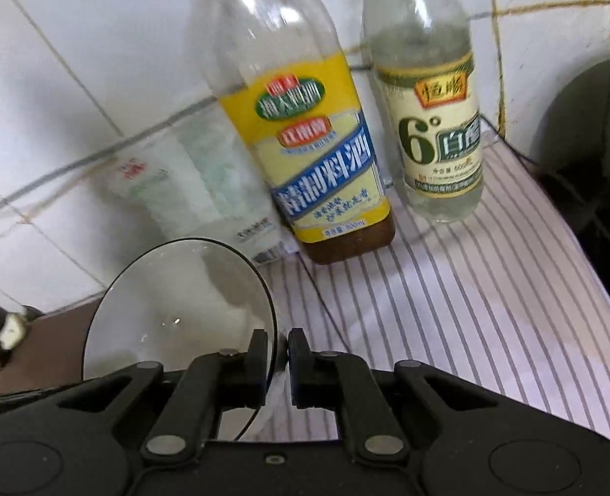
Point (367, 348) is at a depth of two hundred forty-eight millimetres.
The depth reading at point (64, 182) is two hundred eighty millimetres.
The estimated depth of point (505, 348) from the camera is two hundred thirteen millimetres.
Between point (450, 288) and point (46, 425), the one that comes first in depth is point (46, 425).
